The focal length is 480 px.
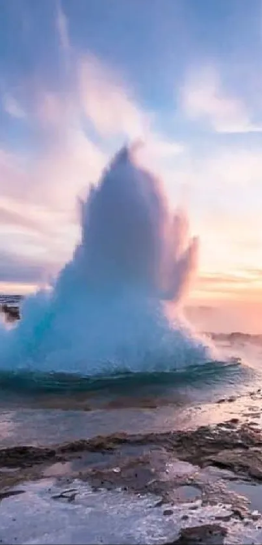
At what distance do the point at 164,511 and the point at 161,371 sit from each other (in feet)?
32.2

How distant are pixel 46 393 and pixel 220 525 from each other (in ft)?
25.6

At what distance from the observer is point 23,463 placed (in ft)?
23.5

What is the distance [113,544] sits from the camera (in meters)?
4.70

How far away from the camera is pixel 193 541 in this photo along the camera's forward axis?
479 cm

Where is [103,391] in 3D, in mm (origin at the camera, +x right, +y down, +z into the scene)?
(-715, 3113, 12539)

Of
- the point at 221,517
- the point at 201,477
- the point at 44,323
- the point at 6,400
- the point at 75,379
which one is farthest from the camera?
the point at 44,323

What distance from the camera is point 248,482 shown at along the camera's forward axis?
21.2ft

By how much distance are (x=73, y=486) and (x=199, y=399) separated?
20.0ft

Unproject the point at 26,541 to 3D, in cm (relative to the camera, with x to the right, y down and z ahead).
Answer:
(-104, 268, 477)

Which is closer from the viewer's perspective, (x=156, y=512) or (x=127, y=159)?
(x=156, y=512)

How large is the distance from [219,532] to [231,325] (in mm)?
31367

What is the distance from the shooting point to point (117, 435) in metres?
8.59

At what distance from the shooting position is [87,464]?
711 centimetres

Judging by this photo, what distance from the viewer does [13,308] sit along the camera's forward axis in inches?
2114

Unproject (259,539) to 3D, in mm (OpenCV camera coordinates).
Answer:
(1290, 2692, 4828)

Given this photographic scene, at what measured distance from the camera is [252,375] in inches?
591

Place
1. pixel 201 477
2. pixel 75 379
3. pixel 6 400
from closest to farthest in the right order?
pixel 201 477 < pixel 6 400 < pixel 75 379

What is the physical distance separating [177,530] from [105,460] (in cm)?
246

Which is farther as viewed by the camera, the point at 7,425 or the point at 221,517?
the point at 7,425

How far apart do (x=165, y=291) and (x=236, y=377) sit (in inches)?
189

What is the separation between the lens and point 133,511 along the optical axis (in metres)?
5.45
